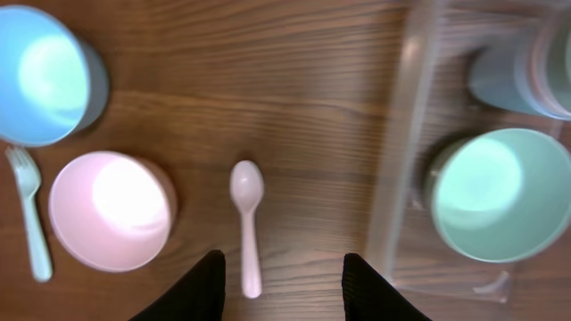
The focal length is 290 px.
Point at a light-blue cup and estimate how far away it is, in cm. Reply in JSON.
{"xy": [54, 80], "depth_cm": 29.9}
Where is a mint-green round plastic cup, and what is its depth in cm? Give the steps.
Pixel: (500, 179)
Endpoints: (499, 130), (499, 262)
Size in the image = 262 - 130 = 132 px
Real size ~ 12.1 cm
Distance = focal length * real size / size in the image = 290 * 12.1 / 132 = 26.6 cm
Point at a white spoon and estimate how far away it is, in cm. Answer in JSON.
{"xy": [246, 181], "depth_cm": 29.9}
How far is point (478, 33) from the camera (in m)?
0.271
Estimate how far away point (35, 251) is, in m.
0.330
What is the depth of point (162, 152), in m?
0.309
